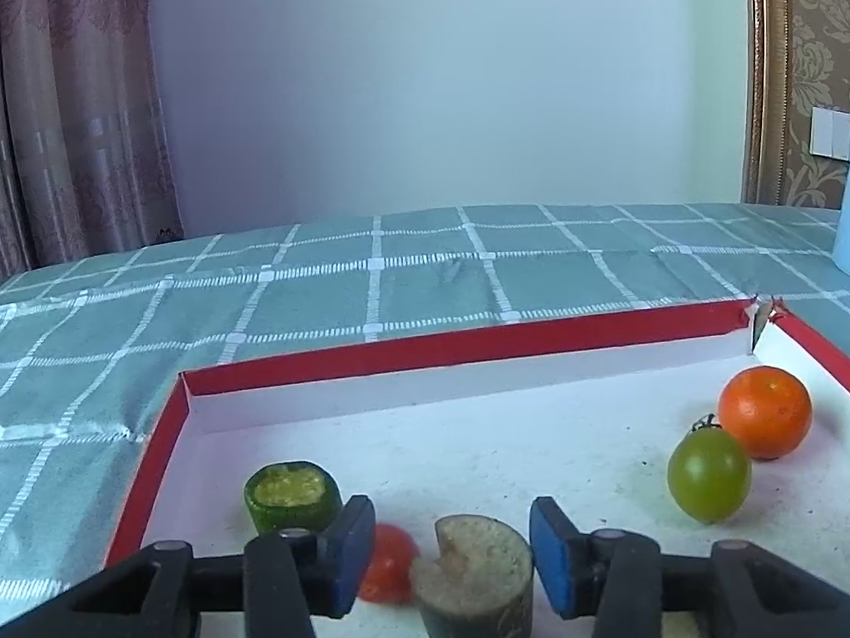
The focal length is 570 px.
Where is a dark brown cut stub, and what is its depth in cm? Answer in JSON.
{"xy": [475, 592], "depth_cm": 14.0}
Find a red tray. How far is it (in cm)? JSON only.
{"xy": [471, 343], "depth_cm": 27.4}
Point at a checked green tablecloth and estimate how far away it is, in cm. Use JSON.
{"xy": [394, 267], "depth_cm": 45.1}
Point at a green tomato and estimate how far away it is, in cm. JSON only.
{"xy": [708, 476], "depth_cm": 19.0}
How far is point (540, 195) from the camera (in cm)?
107.9
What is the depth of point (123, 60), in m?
0.96
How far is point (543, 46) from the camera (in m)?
0.93
